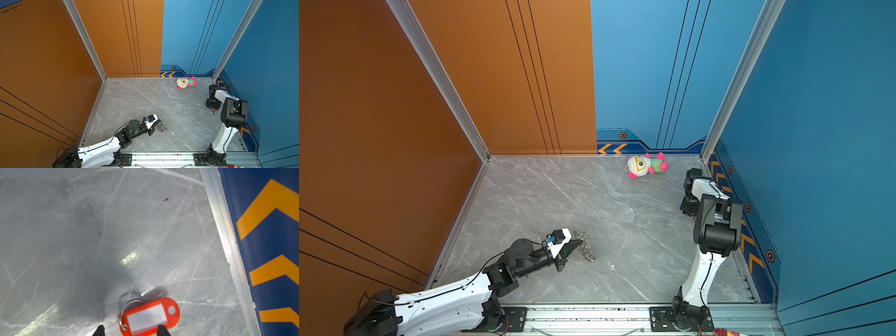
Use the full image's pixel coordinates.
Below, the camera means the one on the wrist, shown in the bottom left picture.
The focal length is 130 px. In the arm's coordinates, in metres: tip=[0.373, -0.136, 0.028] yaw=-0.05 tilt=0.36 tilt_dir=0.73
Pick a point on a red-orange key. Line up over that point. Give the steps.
Red-orange key: at (149, 318)
Spot straight below the gripper: (126, 321)
Error right in the picture ≈ 0.019 m
Error up in the picture ≈ 0.001 m
Picture right, in the arm's axes = (cos(yaw), sin(yaw)) = (cos(-0.05), sin(-0.05)) = (0.999, -0.050)
Picture up, in the arm's axes = (-sin(yaw), cos(yaw)) = (0.050, 0.999)
Move = error right × picture right + error up × picture up = 0.019 × (0.999, -0.050) + 0.001 × (0.050, 0.999) = (0.019, 0.000) m
New position = tip + move = (0.373, -0.136) + (0.019, 0.000) = (0.392, -0.136) m
Length of the move = √(0.019² + 0.000²) = 0.019 m
Lined up before moving (within 0.02 m)? 0.019 < 0.02, so yes
